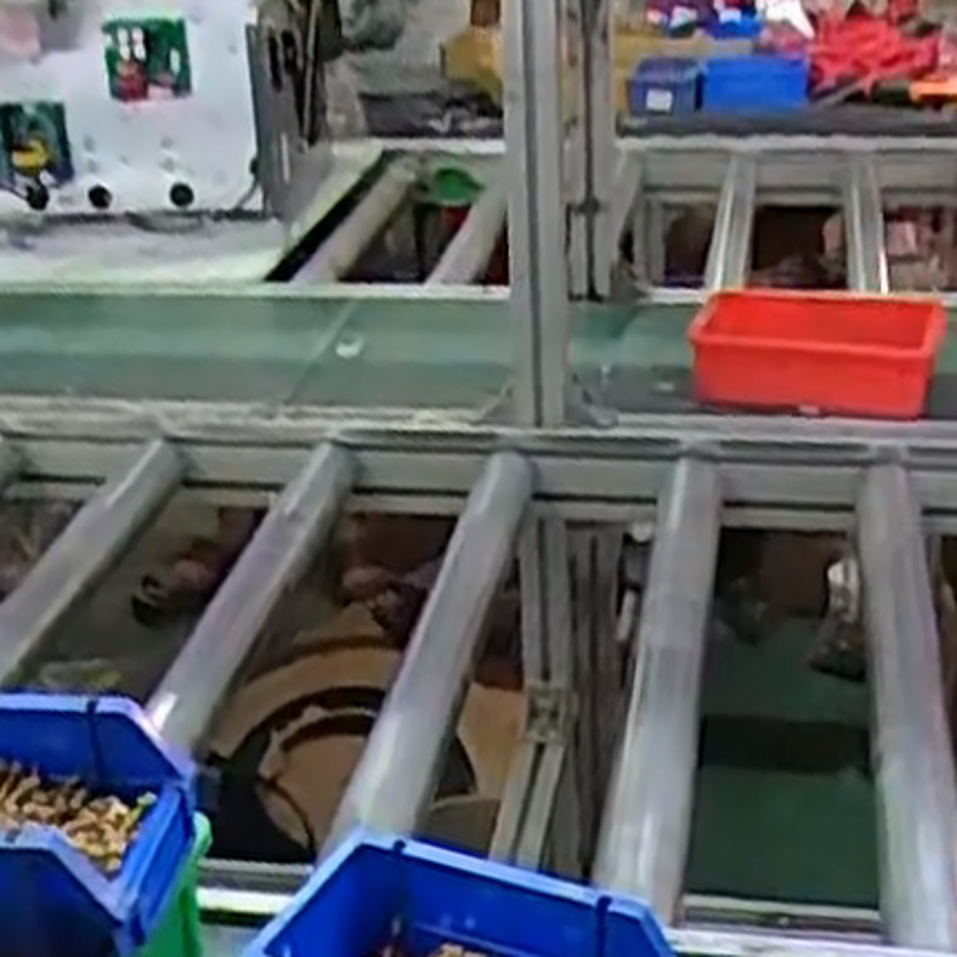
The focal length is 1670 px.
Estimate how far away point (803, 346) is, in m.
1.32
